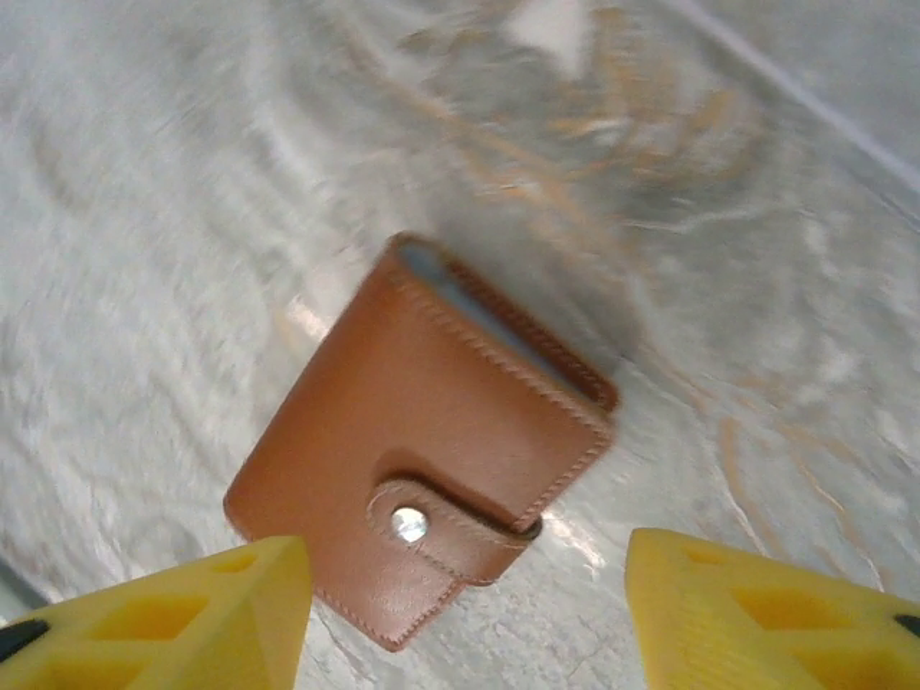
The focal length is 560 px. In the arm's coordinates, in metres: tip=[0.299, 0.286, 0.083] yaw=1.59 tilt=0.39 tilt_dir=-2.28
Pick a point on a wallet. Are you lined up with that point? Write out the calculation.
Wallet: at (439, 417)
Where the gripper would land: (520, 458)
Error right in the picture ≈ -0.020 m
Error up in the picture ≈ 0.010 m
Picture right, in the arm's axes = (cos(yaw), sin(yaw)) = (cos(1.59), sin(1.59)) = (-0.019, 1.000)
Picture up, in the arm's axes = (-sin(yaw), cos(yaw)) = (-1.000, -0.019)
Move = error right × picture right + error up × picture up = -0.020 × (-0.019, 1.000) + 0.010 × (-1.000, -0.019) = (-0.010, -0.020) m
New position = tip + move = (0.299, 0.286) + (-0.010, -0.020) = (0.289, 0.266) m
Distance to move = √((-0.010)² + (-0.020)²) = 0.022 m
Lined up (within 0.02 m)? 0.022 ≥ 0.02, so no
